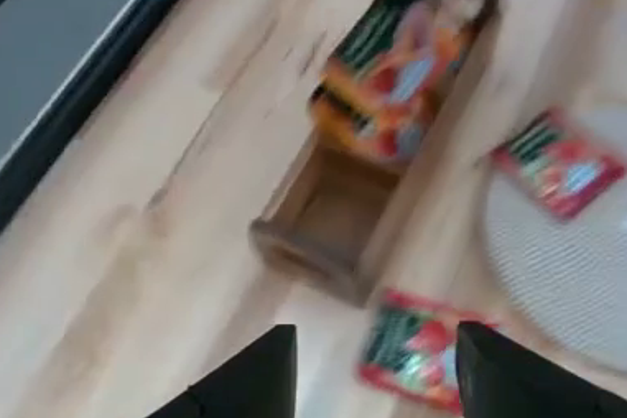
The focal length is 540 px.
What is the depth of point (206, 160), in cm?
41.6
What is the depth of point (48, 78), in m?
1.58
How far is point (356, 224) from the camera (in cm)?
37.7
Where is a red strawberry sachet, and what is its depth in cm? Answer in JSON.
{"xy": [410, 351], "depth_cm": 33.9}
